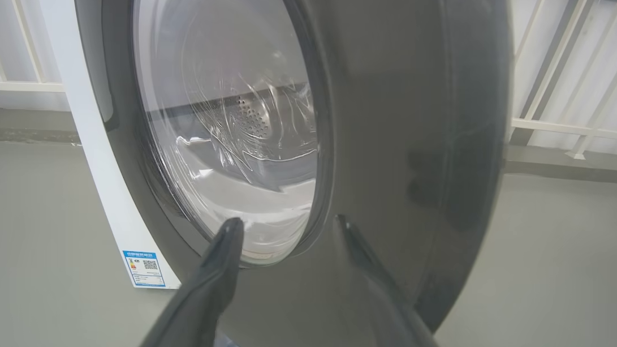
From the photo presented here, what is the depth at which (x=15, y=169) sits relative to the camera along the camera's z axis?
37.34 inches

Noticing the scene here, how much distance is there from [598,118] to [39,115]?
245.3cm

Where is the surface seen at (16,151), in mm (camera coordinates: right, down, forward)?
(-1210, -90, 1059)

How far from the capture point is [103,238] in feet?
2.339

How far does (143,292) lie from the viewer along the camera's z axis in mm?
591

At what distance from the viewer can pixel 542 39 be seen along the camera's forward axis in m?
1.147

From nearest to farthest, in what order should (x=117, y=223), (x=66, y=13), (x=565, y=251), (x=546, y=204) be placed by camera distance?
(x=66, y=13), (x=117, y=223), (x=565, y=251), (x=546, y=204)

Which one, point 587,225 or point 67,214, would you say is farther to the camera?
point 587,225

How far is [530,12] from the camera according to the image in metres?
1.081

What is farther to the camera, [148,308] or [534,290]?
[534,290]

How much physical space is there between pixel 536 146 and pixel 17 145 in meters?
2.399

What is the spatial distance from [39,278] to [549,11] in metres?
1.855

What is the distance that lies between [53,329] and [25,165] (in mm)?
825

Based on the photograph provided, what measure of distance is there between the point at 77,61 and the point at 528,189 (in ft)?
4.840

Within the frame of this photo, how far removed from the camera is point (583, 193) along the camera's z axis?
3.863 feet

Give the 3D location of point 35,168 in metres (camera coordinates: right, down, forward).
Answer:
(-1.019, -0.017, 0.964)

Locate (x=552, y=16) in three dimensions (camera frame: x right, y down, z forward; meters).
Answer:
(0.962, -0.622, 1.099)

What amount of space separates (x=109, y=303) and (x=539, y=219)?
129.2 centimetres

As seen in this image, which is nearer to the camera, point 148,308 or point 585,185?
point 148,308

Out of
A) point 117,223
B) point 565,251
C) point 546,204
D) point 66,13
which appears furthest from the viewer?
point 546,204

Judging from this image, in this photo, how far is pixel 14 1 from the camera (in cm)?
78.2

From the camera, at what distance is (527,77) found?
1229mm

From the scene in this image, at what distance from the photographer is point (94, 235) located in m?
0.718
